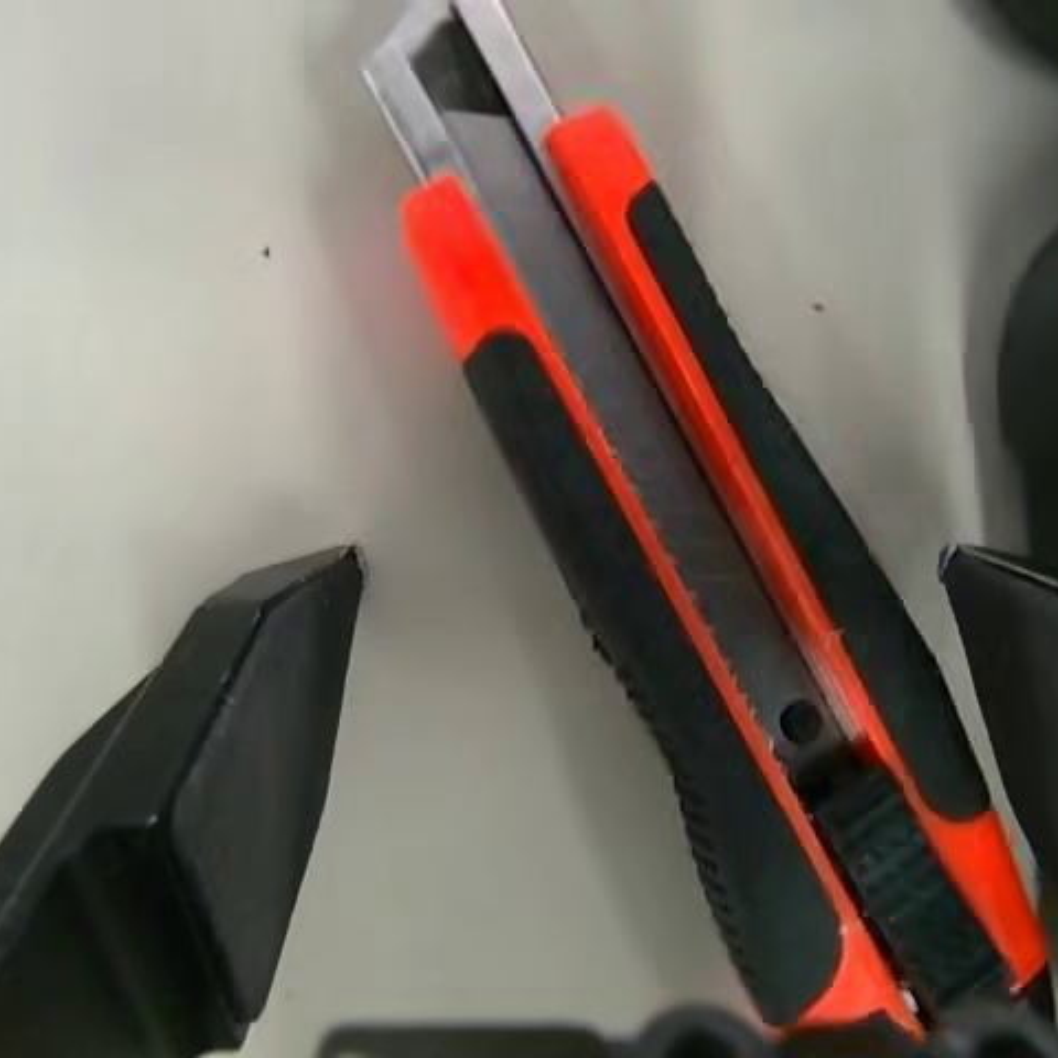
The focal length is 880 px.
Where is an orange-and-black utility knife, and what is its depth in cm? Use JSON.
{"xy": [770, 655], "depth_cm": 9.8}
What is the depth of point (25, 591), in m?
0.097
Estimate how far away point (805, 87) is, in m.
0.112
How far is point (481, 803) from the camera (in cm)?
10.6
